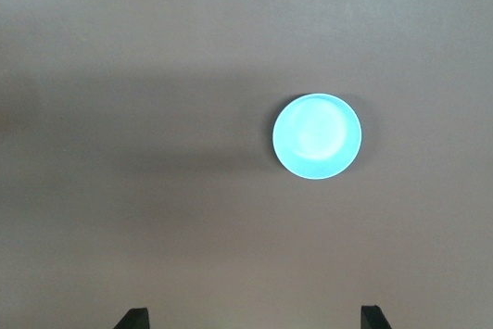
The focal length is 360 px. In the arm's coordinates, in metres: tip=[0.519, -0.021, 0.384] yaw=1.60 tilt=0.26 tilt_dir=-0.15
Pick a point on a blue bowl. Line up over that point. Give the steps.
Blue bowl: at (317, 130)
Spot straight below the gripper: (281, 129)
Gap right in the image: about 0.052 m
Gap up in the image: about -0.004 m
Image right, in the arm's axes = (cos(yaw), sin(yaw)) = (cos(1.60), sin(1.60)) = (-0.029, 1.000)
Image up, in the arm's axes = (-sin(yaw), cos(yaw)) = (-1.000, -0.029)
Move = gap right * image right + gap up * image up = 0.052 * (-0.029, 1.000) + (-0.004) * (-1.000, -0.029) = (0.002, 0.052) m
New position = tip + move = (0.519, -0.021) + (0.002, 0.052) = (0.521, 0.031) m
Distance to move = sqrt(0.002^2 + 0.052^2) = 0.052 m
Already lined up (within 0.02 m)? 0.052 >= 0.02, so no
